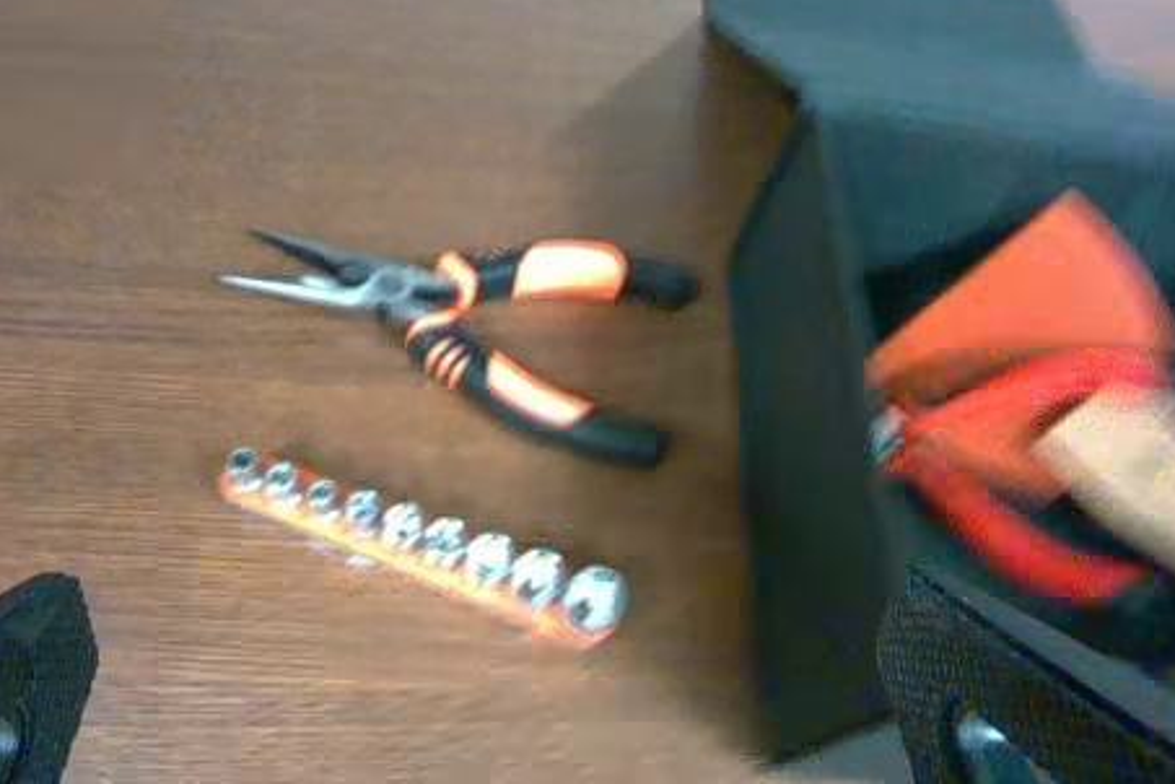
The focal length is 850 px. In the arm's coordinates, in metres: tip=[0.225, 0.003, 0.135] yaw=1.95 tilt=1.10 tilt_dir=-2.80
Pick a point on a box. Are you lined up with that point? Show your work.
Box: at (966, 118)
Where the gripper would land if it went straight down: below the picture
Error right in the picture ≈ 0.161 m
Error up in the picture ≈ 0.189 m
Picture right, in the arm's axes = (cos(yaw), sin(yaw)) = (cos(1.95), sin(1.95)) = (-0.370, 0.929)
Picture up, in the arm's axes = (-sin(yaw), cos(yaw)) = (-0.929, -0.370)
Move = error right × picture right + error up × picture up = 0.161 × (-0.370, 0.929) + 0.189 × (-0.929, -0.370) = (-0.235, 0.080) m
Goal = tip + move = (0.225, 0.003) + (-0.235, 0.080) = (-0.010, 0.083) m
Distance to move = √((-0.235)² + 0.080²) = 0.248 m
Lined up (within 0.02 m)? 0.248 ≥ 0.02, so no
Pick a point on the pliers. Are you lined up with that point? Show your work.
Pliers: at (561, 268)
Where the gripper would land if it went straight down: below the picture
Error right in the picture ≈ 0.035 m
Error up in the picture ≈ 0.167 m
Picture right, in the arm's axes = (cos(yaw), sin(yaw)) = (cos(1.95), sin(1.95)) = (-0.370, 0.929)
Picture up, in the arm's axes = (-sin(yaw), cos(yaw)) = (-0.929, -0.370)
Move = error right × picture right + error up × picture up = 0.035 × (-0.370, 0.929) + 0.167 × (-0.929, -0.370) = (-0.168, -0.029) m
Goal = tip + move = (0.225, 0.003) + (-0.168, -0.029) = (0.057, -0.026) m
Distance to move = √((-0.168)² + (-0.029)²) = 0.170 m
Lined up (within 0.02 m)? 0.170 ≥ 0.02, so no
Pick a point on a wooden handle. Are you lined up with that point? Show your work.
Wooden handle: at (1150, 468)
Where the gripper would land if it went straight down: below the picture
Error right in the picture ≈ 0.212 m
Error up in the picture ≈ 0.088 m
Picture right, in the arm's axes = (cos(yaw), sin(yaw)) = (cos(1.95), sin(1.95)) = (-0.370, 0.929)
Picture up, in the arm's axes = (-sin(yaw), cos(yaw)) = (-0.929, -0.370)
Move = error right × picture right + error up × picture up = 0.212 × (-0.370, 0.929) + 0.088 × (-0.929, -0.370) = (-0.160, 0.164) m
Goal = tip + move = (0.225, 0.003) + (-0.160, 0.164) = (0.065, 0.167) m
Distance to move = √((-0.160)² + 0.164²) = 0.229 m
Lined up (within 0.02 m)? 0.229 ≥ 0.02, so no
